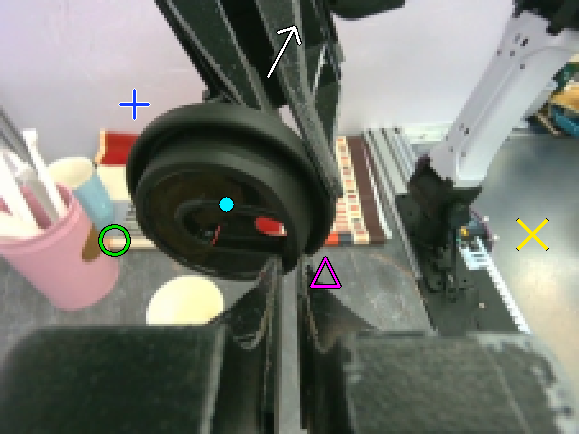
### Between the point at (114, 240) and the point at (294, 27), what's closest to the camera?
The point at (294, 27), by the look of it.

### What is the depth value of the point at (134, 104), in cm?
That's 69.6 cm.

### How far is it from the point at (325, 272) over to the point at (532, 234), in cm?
They're about 35.8 cm apart.

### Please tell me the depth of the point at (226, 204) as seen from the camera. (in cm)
I'd estimate 12.8 cm.

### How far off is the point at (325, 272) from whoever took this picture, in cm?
Approximately 54.9 cm.

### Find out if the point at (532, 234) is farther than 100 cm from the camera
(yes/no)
No.

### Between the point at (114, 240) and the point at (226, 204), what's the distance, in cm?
roughly 52.5 cm

